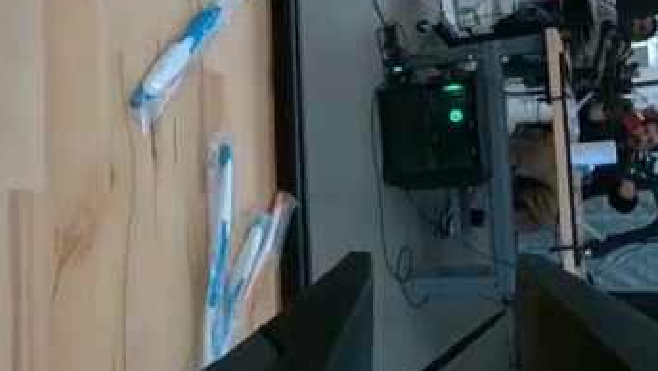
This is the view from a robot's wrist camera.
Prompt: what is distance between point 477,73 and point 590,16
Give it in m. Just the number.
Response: 0.86

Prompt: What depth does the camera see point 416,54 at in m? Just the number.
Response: 3.42

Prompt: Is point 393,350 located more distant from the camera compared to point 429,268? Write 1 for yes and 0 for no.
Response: 0

